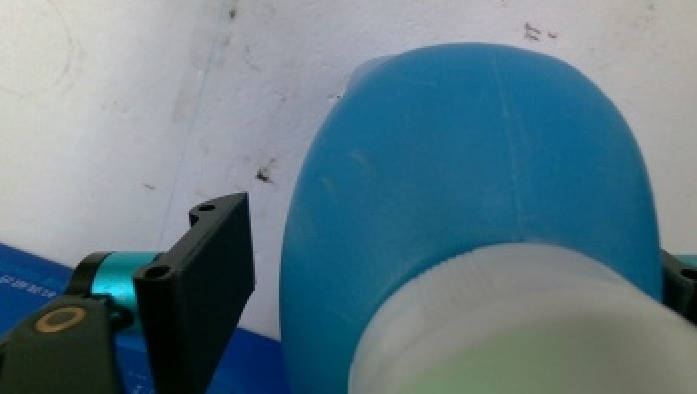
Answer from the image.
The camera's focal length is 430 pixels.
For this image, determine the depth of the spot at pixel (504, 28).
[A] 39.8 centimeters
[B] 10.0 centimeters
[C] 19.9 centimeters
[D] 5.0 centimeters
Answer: [C]
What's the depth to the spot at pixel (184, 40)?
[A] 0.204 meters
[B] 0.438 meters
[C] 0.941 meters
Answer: [A]
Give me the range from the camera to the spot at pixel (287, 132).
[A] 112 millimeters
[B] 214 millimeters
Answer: [B]
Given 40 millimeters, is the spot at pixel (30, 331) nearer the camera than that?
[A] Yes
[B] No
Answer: [B]
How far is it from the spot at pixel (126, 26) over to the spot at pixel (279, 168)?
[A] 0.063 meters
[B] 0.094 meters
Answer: [B]
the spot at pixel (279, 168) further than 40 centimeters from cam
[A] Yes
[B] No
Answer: [B]
